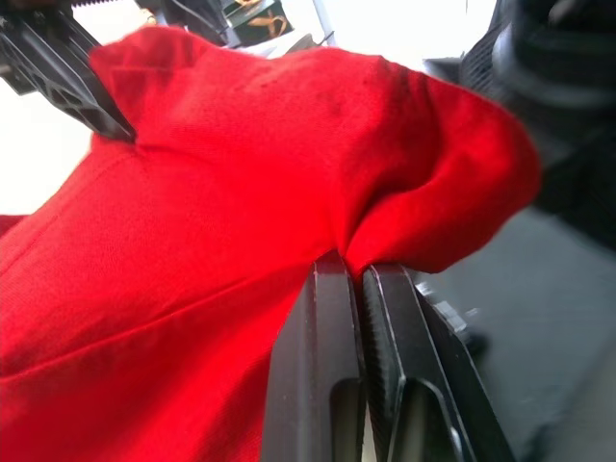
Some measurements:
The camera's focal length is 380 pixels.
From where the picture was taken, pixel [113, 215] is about 129 millimeters away.
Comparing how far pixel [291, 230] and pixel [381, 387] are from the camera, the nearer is pixel [381, 387].
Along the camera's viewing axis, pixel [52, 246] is 131 millimeters out.
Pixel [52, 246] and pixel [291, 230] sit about 87 millimeters from each other.
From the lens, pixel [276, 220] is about 113 millimeters away.
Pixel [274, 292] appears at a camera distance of 109 millimeters.
